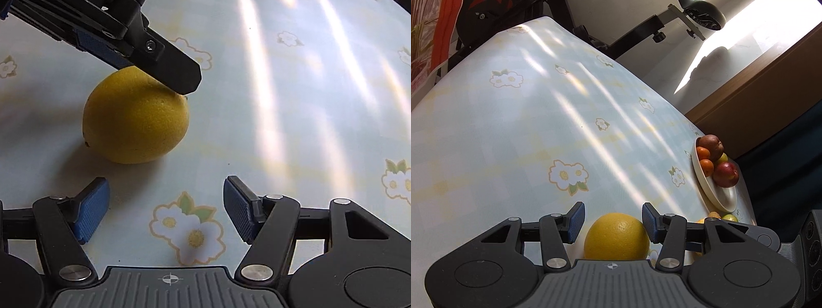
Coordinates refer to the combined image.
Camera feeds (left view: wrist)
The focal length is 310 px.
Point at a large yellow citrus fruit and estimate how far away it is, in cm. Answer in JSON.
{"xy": [135, 116], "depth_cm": 13.5}
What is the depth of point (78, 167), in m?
0.195
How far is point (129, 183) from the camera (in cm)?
19.0
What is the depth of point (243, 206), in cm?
10.2
